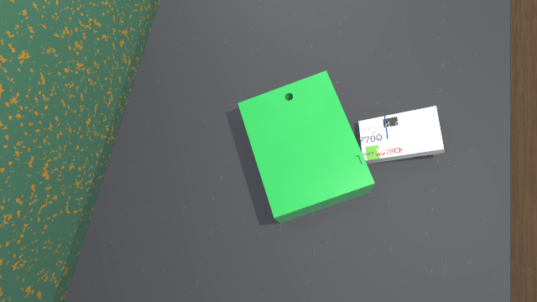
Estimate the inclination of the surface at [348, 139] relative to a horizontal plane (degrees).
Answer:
0
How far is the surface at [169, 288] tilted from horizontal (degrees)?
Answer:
0
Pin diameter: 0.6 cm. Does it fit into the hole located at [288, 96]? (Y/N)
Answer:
Y
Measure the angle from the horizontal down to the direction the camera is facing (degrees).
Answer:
70
